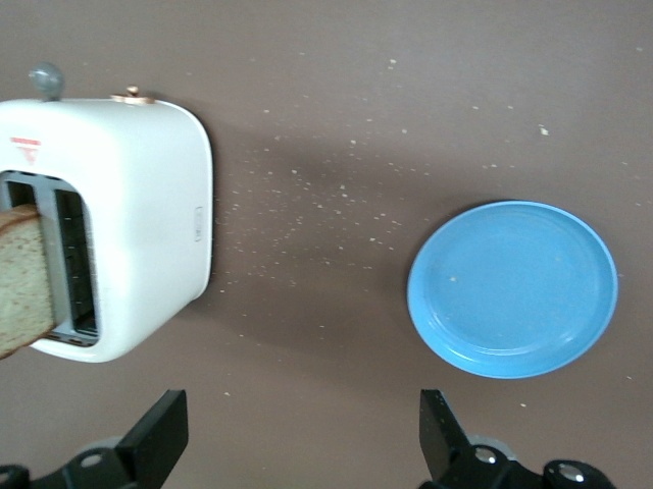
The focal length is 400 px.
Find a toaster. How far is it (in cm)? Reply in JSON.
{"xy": [114, 170], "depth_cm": 28.8}
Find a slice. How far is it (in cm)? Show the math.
Location: (26, 301)
Edge pixels: (27, 205), (27, 344)
Size in the image = 344 − 205 = 139 px
True size ≈ 11.4 cm
Distance = focal length × true size ÷ size in the image = 400 × 11.4 ÷ 139 = 32.8 cm
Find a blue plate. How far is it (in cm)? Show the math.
Location: (513, 285)
Edge pixels: (408, 289), (616, 289)
Size in the image = 616 − 408 = 208 px
True size ≈ 19.6 cm
Distance = focal length × true size ÷ size in the image = 400 × 19.6 ÷ 208 = 37.7 cm
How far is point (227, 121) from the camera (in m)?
0.416
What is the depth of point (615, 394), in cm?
43.7
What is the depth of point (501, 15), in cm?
34.0
